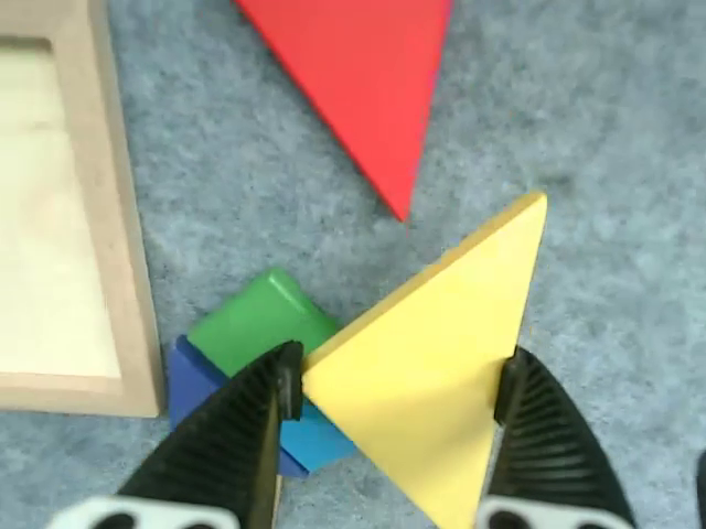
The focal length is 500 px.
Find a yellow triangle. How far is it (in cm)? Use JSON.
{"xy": [405, 379], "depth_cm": 12.1}
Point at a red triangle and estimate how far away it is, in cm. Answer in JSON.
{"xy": [361, 57], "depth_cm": 10.8}
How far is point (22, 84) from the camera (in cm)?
11.9
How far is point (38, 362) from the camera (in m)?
0.156
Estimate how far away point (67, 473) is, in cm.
18.0
